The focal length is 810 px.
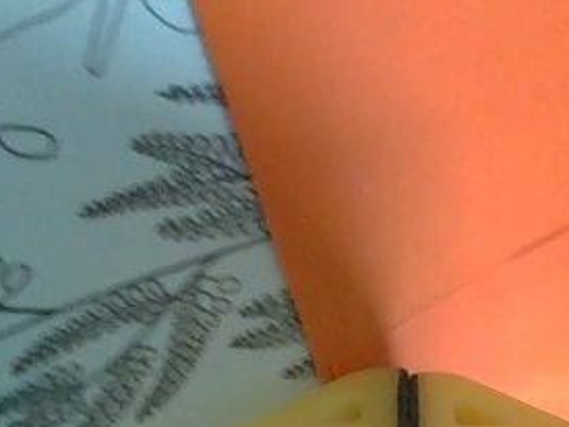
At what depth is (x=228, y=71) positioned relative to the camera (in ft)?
0.268

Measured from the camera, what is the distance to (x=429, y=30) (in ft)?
0.287

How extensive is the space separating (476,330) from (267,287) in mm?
29

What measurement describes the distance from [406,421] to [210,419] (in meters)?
0.024

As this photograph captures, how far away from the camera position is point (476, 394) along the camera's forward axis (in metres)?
0.084

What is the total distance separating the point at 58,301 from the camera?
8.3cm

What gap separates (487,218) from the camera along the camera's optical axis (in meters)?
0.098

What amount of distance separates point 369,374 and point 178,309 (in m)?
0.022

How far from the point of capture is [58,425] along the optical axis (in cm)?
8.7

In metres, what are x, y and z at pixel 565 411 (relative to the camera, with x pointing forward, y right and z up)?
(0.112, 0.039, -0.028)

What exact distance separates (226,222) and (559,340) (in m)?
0.051

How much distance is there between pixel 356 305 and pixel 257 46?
32 millimetres

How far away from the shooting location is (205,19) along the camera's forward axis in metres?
0.079

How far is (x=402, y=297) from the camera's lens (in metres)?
0.097

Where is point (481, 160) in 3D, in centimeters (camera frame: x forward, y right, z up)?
(9.5, 2.4, 0.6)

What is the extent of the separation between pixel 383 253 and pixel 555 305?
0.093 ft

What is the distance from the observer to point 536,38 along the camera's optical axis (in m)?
0.093

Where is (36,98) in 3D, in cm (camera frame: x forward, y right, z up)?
(7.7, -2.3, 1.1)
